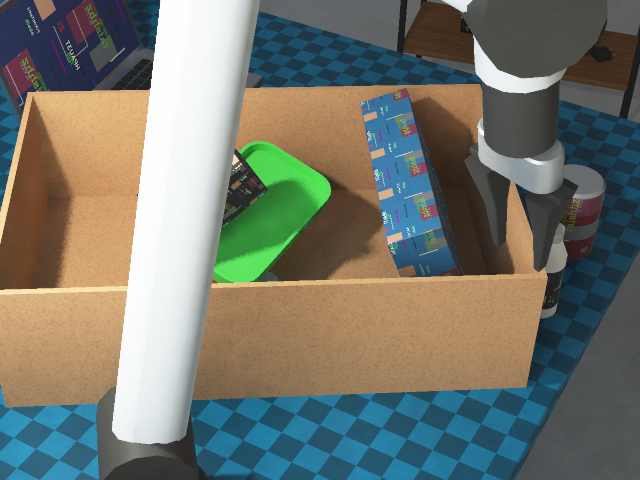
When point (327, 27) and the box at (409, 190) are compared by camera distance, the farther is point (327, 27).
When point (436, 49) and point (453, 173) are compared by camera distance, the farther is point (436, 49).
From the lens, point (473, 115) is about 1.56 metres away.
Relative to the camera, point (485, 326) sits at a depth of 1.28 metres.
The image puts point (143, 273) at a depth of 0.96 metres.
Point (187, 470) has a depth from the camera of 1.08 metres.
